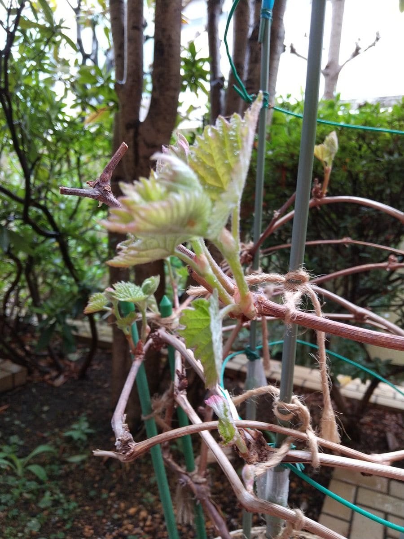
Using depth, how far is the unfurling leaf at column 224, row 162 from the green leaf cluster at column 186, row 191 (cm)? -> 3.8 centimeters
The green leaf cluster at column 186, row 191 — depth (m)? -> 0.210 meters
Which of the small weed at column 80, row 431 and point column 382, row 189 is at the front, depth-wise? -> point column 382, row 189
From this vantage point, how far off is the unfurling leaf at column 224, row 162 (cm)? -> 23.7 centimeters
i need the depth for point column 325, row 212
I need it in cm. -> 94.6 centimeters
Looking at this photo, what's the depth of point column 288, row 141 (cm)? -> 88.0 centimeters
